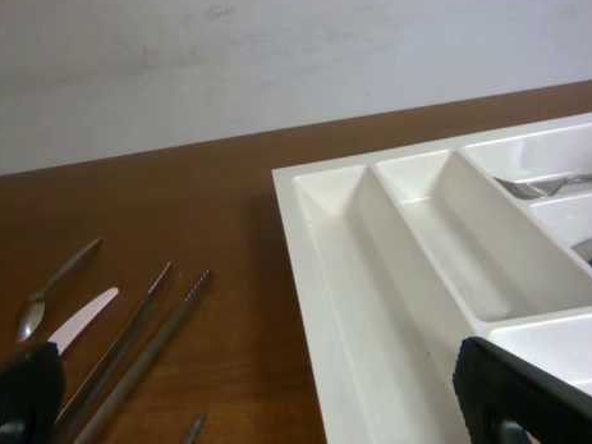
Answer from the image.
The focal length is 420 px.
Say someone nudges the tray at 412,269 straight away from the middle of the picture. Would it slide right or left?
right
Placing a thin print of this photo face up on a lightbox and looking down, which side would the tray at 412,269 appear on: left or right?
right
